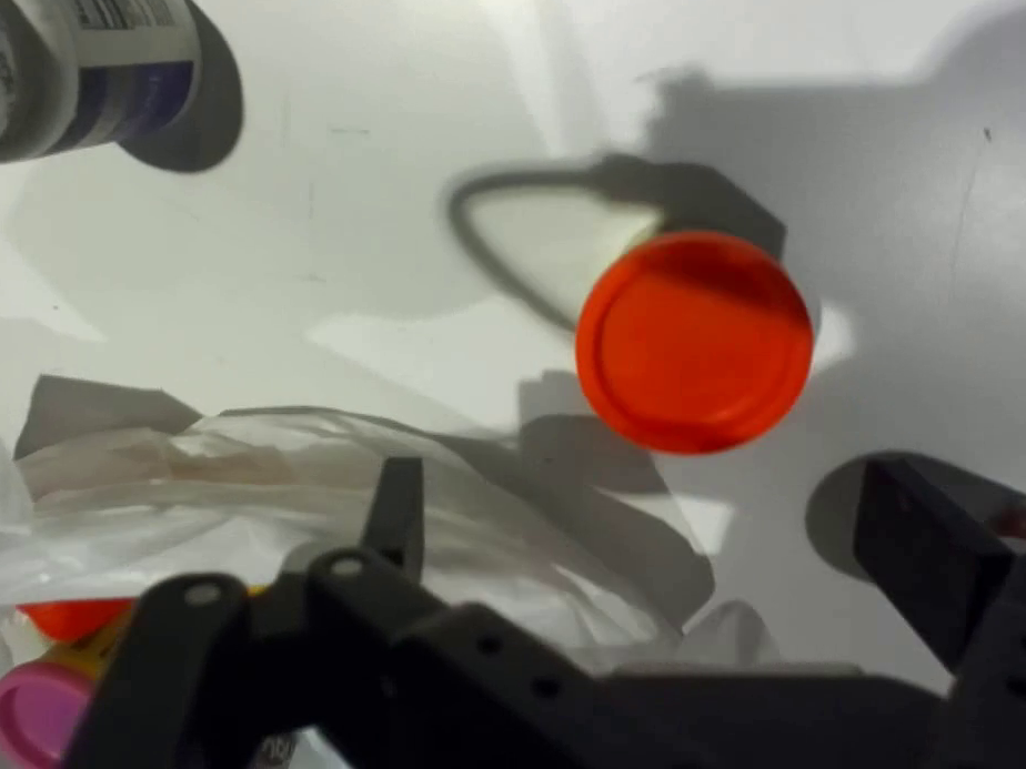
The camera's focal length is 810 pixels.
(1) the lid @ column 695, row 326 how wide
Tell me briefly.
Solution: Something like 51mm.
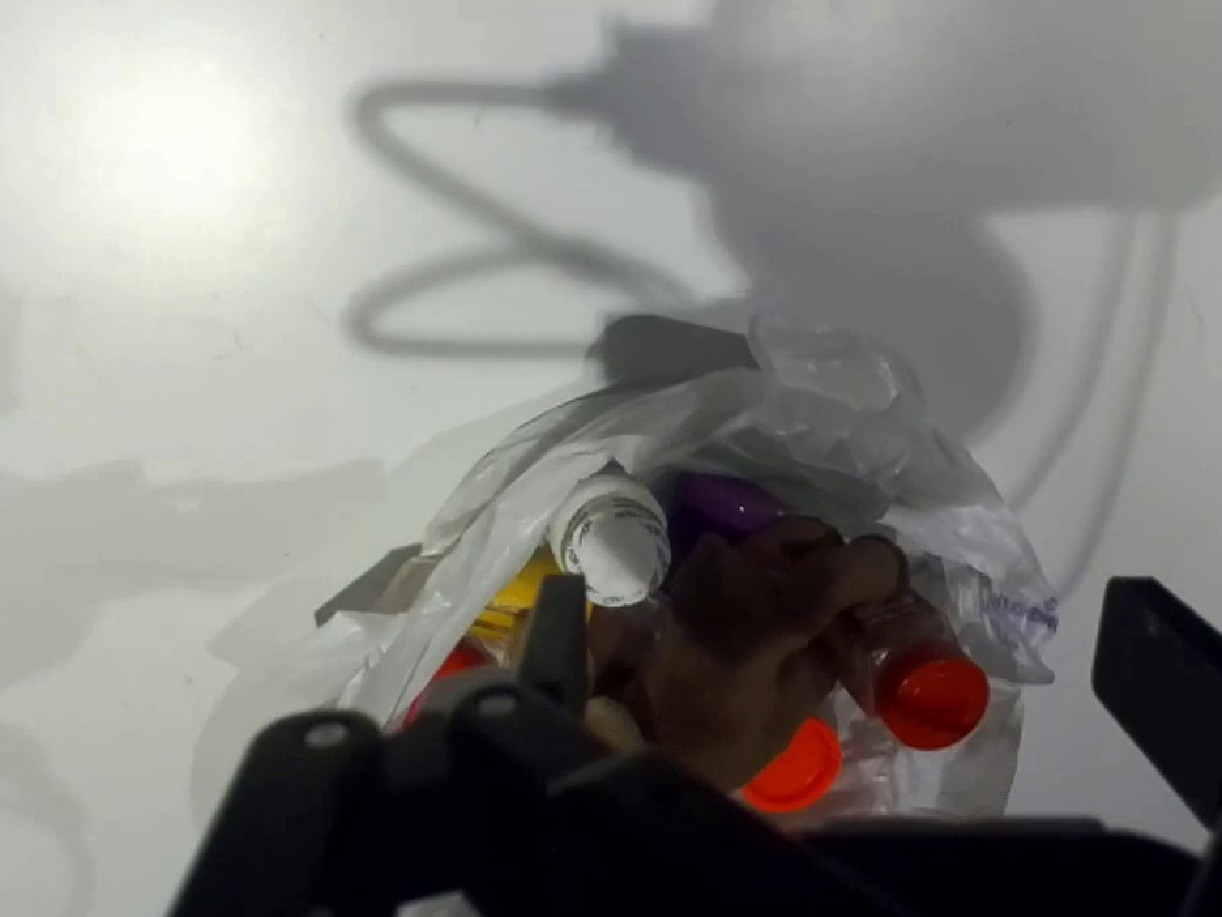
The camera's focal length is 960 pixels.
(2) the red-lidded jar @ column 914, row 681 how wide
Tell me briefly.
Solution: Something like 63mm.
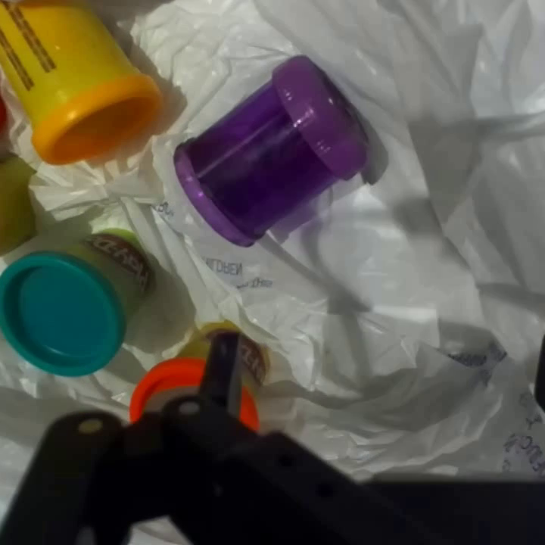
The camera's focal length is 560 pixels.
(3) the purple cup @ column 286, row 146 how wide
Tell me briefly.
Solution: Something like 41mm.
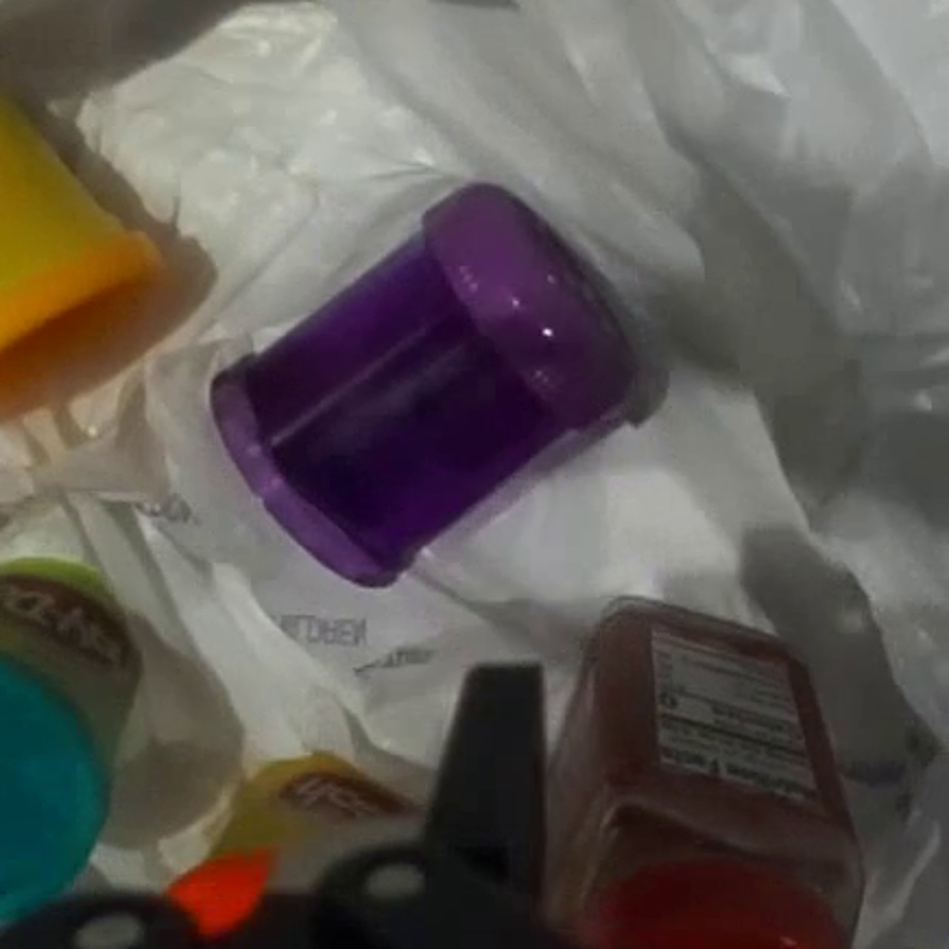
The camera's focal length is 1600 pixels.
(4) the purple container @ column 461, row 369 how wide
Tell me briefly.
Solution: Something like 42mm.
